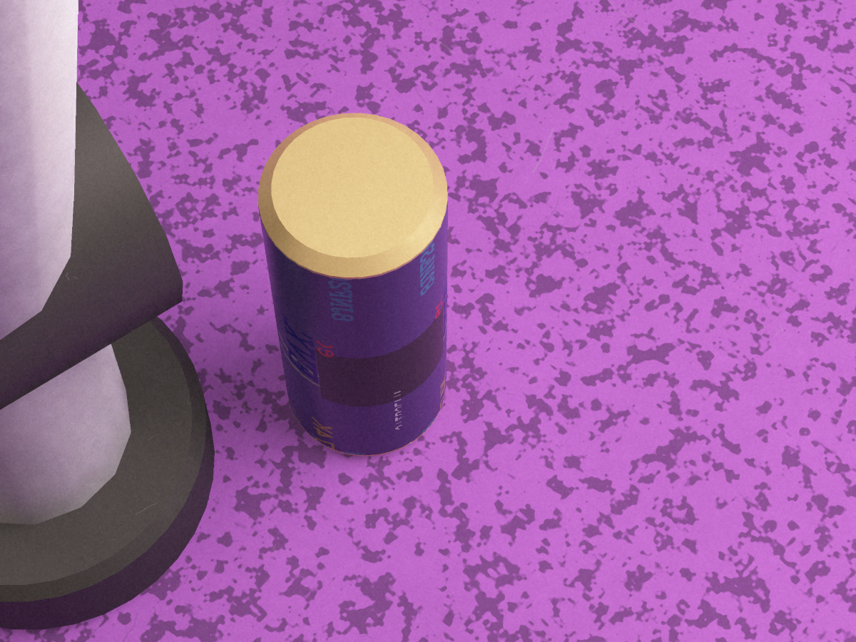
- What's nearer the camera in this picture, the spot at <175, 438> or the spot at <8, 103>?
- the spot at <8, 103>
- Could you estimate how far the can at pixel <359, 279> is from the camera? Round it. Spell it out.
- fifty-seven centimetres
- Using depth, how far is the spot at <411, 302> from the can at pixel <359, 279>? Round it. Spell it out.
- three centimetres
